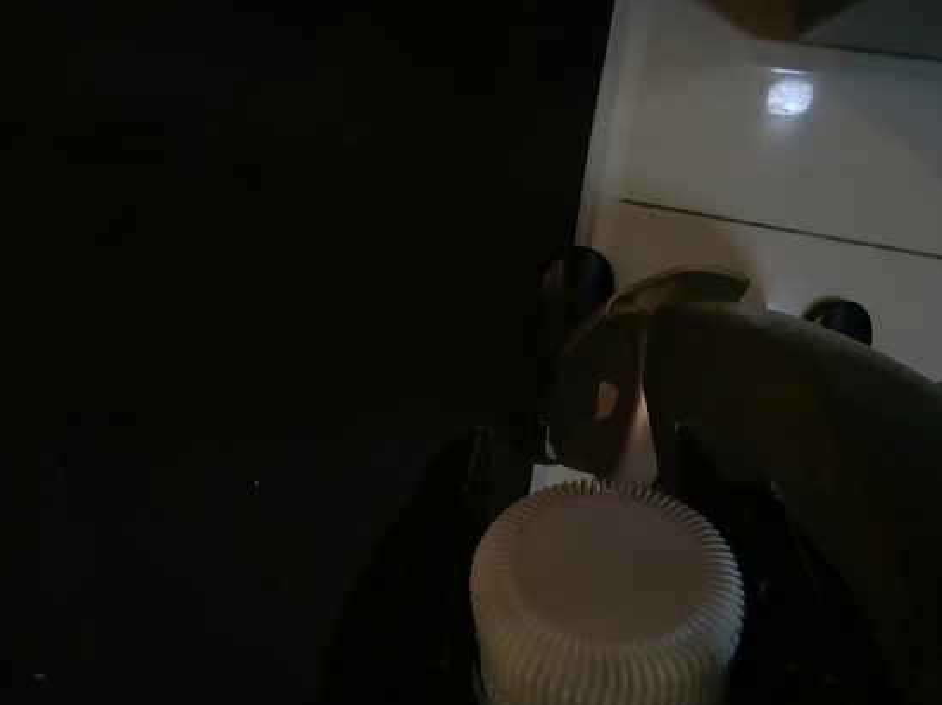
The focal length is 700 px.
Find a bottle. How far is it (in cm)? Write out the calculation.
Position in the image: (608, 635)
Opposite edges: (477, 638), (737, 644)
Apparent size = sqrt((737 - 477)^2 + (644 - 638)^2) = 260 px
Physical size: about 2.6 cm
Depth = focal length * physical size / apparent size = 700 * 2.6 / 260 = 7.0 cm
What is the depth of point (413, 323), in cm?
61.0
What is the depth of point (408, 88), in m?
0.565
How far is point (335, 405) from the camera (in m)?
0.620
